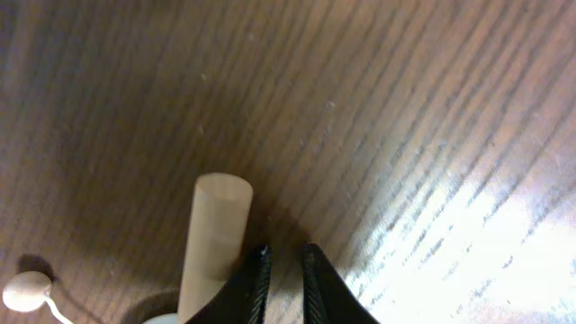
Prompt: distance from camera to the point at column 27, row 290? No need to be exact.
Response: 10 centimetres.

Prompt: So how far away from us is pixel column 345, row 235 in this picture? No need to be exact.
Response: 9 centimetres.

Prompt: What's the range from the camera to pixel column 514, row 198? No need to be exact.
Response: 9 centimetres.

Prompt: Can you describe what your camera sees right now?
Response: I see a dark brown surface with visible grain and light specks, and bright glare toward the right. A pale stick-shaped object lies at the lower left, with a small whitish rounded piece with a thin stem near it and another pale item partly cut off by the bottom edge. Dark tips that look like my gripper show at the bottom.

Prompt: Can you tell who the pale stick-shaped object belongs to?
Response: No, I can't tell who owns it from this photo.

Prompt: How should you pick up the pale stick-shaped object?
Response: I should close on it gently from both sides of its length, keeping clear of the small items near it.

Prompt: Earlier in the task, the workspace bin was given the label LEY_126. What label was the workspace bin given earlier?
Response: The workspace bin was given the label LEY_126.

